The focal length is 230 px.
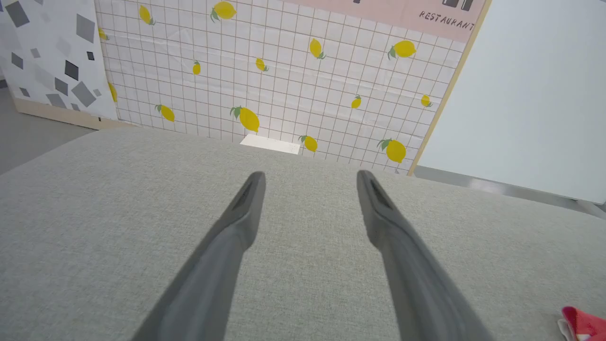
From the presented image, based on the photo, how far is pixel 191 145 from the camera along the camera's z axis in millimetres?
376

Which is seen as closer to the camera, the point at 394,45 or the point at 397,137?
the point at 394,45

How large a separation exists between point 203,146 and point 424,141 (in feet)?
2.450

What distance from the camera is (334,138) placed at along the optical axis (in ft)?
2.833

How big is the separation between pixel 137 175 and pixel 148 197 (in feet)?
0.170

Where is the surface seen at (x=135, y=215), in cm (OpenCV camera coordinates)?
(-16.8, 5.3, 23.3)

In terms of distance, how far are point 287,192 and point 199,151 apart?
159 millimetres

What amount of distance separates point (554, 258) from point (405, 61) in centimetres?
61.6

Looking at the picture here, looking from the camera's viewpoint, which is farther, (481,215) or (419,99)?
(419,99)

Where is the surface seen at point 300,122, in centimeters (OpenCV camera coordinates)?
(-0.2, -14.6, 84.9)

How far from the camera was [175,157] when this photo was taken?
33.5 cm

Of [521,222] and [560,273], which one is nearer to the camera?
[560,273]

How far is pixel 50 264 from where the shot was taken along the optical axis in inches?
7.02

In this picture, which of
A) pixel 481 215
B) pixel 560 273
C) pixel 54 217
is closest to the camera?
pixel 54 217

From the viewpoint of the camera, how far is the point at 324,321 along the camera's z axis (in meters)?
0.177

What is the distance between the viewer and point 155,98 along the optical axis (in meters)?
0.861

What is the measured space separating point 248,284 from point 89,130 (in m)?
1.116

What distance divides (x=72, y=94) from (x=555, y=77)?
183.9 cm

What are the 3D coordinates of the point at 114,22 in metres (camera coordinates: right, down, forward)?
(-0.611, -0.462, 0.741)

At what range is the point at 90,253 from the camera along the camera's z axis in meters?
0.192

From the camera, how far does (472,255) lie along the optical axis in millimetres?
259

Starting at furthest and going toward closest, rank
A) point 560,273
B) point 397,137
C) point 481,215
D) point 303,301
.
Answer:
point 397,137
point 481,215
point 560,273
point 303,301

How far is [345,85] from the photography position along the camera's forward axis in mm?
770
